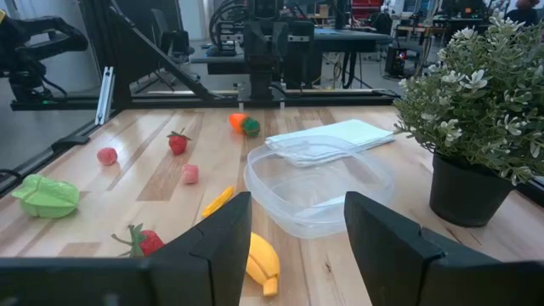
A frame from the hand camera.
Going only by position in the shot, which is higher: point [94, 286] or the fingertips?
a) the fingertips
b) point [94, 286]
a) the fingertips
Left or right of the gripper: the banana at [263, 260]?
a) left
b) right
a) left
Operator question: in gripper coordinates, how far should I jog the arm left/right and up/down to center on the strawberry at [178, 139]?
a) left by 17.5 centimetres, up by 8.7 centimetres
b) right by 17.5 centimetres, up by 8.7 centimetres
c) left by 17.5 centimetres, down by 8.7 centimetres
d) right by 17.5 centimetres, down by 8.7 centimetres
c) left by 17.5 centimetres, down by 8.7 centimetres
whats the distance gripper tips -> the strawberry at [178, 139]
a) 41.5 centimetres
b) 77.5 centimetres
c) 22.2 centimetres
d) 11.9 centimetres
a) 41.5 centimetres
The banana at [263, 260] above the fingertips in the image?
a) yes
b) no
b) no
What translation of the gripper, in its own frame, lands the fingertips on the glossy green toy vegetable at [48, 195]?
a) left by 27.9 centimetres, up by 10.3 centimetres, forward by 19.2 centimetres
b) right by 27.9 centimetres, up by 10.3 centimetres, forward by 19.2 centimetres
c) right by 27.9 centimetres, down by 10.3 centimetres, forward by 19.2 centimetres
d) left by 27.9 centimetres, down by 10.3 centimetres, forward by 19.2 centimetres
d) left by 27.9 centimetres, down by 10.3 centimetres, forward by 19.2 centimetres
